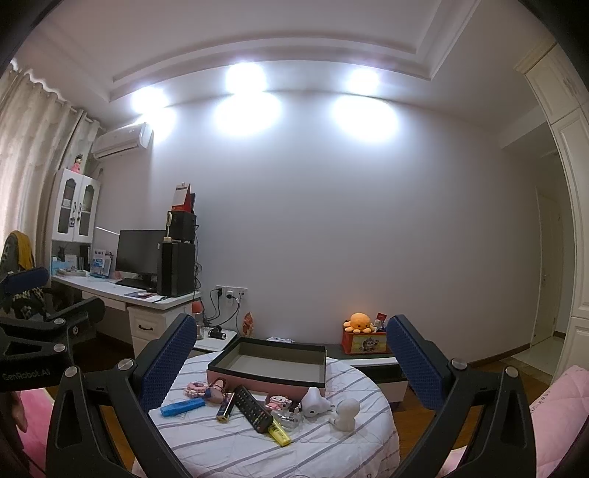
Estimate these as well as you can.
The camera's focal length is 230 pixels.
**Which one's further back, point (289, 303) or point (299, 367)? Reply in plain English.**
My answer is point (289, 303).

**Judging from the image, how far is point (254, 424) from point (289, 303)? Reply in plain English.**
Around 4.2 ft, point to point.

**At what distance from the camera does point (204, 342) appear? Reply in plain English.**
Its depth is about 4.4 ft.

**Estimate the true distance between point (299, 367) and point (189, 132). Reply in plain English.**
I get 6.7 ft.

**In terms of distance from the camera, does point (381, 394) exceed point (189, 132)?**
no

